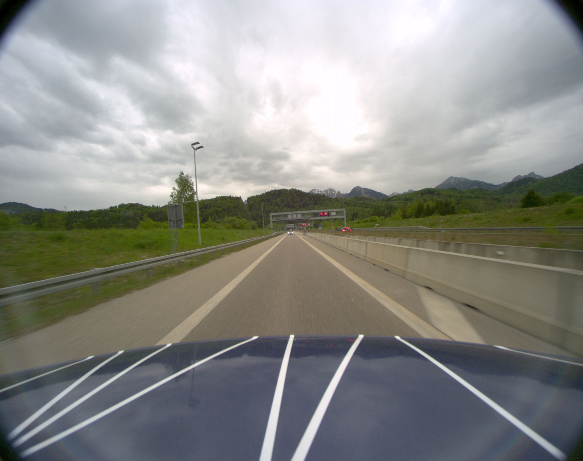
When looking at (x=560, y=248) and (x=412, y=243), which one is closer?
(x=560, y=248)

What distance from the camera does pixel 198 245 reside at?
1981cm

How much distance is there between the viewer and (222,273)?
845 centimetres

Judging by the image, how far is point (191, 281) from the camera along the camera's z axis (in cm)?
722

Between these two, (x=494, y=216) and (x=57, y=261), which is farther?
(x=494, y=216)

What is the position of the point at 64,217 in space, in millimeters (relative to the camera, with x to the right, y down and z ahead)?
(-15991, -1076, 14364)

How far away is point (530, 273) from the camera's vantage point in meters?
5.37

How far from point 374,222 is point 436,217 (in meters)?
27.9

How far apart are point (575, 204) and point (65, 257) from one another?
137ft

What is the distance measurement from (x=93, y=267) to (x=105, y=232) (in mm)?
7625

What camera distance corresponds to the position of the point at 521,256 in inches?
221

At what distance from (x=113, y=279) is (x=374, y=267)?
8656mm

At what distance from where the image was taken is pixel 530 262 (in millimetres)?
5389

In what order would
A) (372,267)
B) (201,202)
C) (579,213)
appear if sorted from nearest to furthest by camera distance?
(372,267), (579,213), (201,202)

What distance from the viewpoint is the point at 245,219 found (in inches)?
3148

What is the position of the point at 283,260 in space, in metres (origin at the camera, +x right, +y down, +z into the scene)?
(-0.49, 1.54, 11.40)

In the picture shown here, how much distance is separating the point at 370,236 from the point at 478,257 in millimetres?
10767

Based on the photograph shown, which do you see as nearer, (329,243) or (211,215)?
(329,243)

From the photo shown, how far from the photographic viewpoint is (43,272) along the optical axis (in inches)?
308

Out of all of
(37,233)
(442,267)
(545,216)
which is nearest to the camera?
(442,267)

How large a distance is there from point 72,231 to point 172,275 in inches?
453

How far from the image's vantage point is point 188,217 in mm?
36418

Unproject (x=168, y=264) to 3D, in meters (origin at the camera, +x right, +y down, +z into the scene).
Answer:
(-4.89, 1.25, 8.08)
